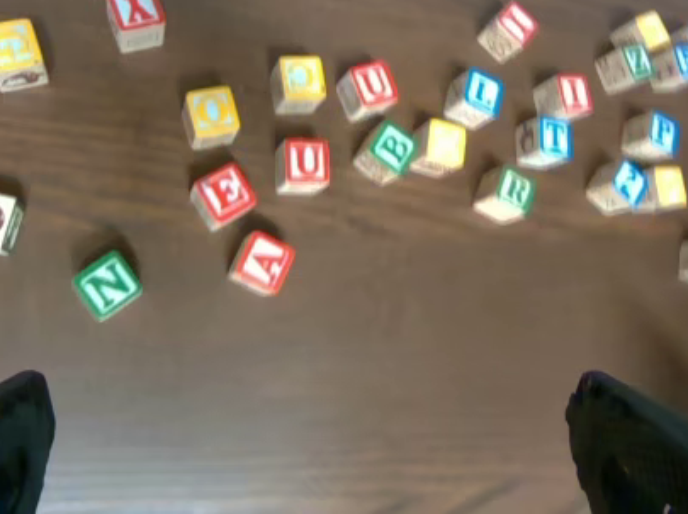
If this photo were flipped upside down, would the red-faced cube at 304,173 appear above the block at 5,39?
(a) yes (b) no
Answer:
a
If the items were numbered upward starting from the bottom of the picture, which of the red-faced cube at 304,173 or the block at 5,39 gets the larger number?
(a) the block (b) the red-faced cube
Answer:
a
Suppose the picture is reflected across a vertical line. Would the red-faced cube at 304,173 then sit to the right or left of the block at 5,39?
(a) right (b) left
Answer:
b
If a text caption were centered exactly between the block at 5,39 and the red-faced cube at 304,173, on which side of the caption would the red-faced cube at 304,173 be: left or right?
(a) left (b) right
Answer:
b
